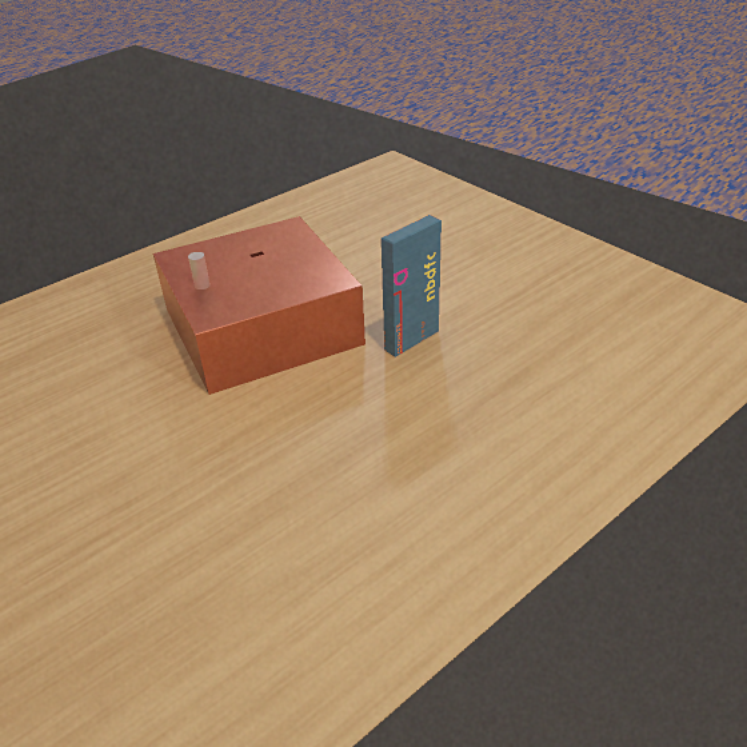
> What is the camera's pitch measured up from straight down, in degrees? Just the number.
51
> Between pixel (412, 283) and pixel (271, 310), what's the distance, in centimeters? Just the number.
9.1
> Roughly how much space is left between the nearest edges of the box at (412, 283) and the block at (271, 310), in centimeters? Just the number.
1.5
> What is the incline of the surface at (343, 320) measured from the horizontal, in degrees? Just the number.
90
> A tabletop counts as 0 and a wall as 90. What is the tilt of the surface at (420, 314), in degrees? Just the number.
90
